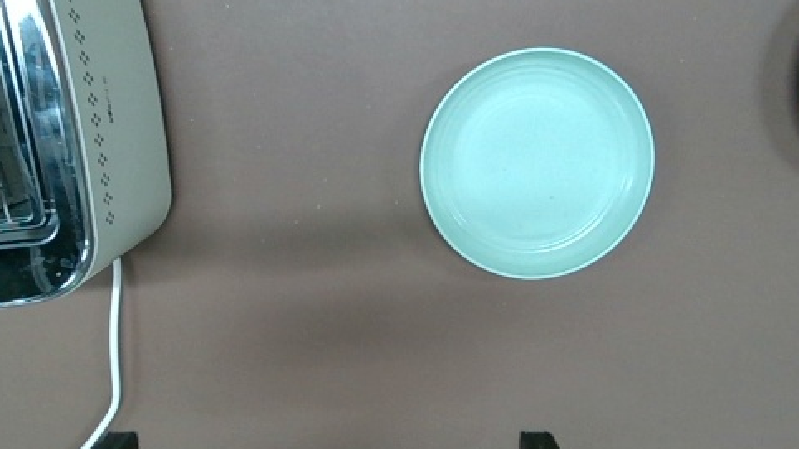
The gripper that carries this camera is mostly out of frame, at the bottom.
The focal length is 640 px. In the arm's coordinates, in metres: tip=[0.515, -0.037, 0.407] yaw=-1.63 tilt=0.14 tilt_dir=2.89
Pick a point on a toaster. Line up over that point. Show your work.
Toaster: at (22, 20)
Going straight down, the gripper lands at: (372, 166)
Error right in the image: about -0.196 m
Error up in the image: about 0.121 m
Image right, in the arm's axes = (cos(yaw), sin(yaw)) = (cos(-1.63), sin(-1.63)) = (-0.059, -0.998)
Image up, in the arm's axes = (-sin(yaw), cos(yaw)) = (0.998, -0.059)
Move = error right * image right + error up * image up = -0.196 * (-0.059, -0.998) + 0.121 * (0.998, -0.059) = (0.132, 0.188) m
New position = tip + move = (0.515, -0.037) + (0.132, 0.188) = (0.647, 0.151) m
Distance to move = sqrt(0.132^2 + 0.188^2) = 0.230 m
Lined up already (within 0.02 m)? 0.230 >= 0.02, so no
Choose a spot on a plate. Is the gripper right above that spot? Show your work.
Plate: at (537, 146)
Going straight down, the gripper lands at: (372, 166)
Error right in the image: about 0.144 m
Error up in the image: about 0.016 m
Image right, in the arm's axes = (cos(yaw), sin(yaw)) = (cos(-1.63), sin(-1.63)) = (-0.059, -0.998)
Image up, in the arm's axes = (-sin(yaw), cos(yaw)) = (0.998, -0.059)
Move = error right * image right + error up * image up = 0.144 * (-0.059, -0.998) + 0.016 * (0.998, -0.059) = (0.007, -0.145) m
New position = tip + move = (0.515, -0.037) + (0.007, -0.145) = (0.522, -0.182) m
Distance to move = sqrt(0.007^2 + (-0.145)^2) = 0.145 m
Lined up (within 0.02 m)? 0.145 >= 0.02, so no
